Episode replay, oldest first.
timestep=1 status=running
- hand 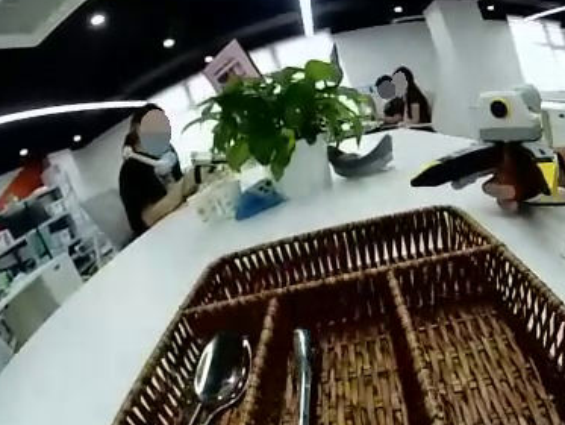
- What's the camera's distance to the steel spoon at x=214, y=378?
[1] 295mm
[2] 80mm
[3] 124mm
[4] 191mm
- 4
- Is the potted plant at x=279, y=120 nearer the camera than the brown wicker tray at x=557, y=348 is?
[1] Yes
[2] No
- 2
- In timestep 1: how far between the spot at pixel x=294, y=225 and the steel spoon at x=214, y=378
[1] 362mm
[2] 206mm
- 1
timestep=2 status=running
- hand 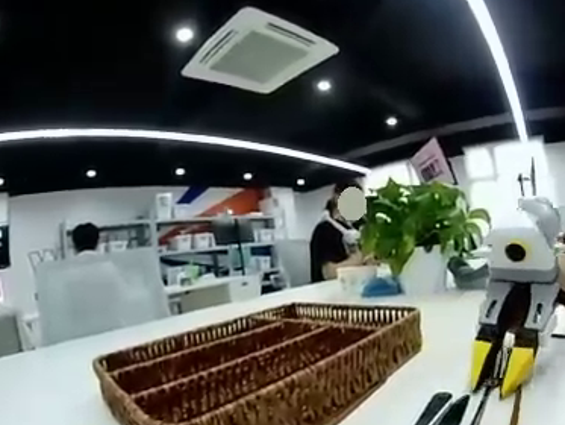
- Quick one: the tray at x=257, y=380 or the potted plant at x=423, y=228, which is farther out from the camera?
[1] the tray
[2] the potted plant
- 2
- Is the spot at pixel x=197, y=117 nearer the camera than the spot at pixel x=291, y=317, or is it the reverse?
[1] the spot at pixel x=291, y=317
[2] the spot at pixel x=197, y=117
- 1
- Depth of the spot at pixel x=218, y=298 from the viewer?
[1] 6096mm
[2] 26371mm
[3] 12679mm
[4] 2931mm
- 4
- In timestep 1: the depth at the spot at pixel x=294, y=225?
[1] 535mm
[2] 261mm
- 1
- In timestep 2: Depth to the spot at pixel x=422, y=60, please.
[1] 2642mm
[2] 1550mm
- 1
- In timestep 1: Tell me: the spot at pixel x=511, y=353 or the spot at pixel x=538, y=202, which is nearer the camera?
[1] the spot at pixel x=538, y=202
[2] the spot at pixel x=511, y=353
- 2
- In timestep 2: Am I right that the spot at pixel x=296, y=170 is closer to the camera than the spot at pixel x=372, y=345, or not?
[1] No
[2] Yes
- 1
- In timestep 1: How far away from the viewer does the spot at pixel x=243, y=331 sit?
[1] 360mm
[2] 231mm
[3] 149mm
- 2
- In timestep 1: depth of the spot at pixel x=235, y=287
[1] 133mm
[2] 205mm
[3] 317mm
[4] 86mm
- 3
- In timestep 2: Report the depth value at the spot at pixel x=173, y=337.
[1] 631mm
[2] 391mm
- 2
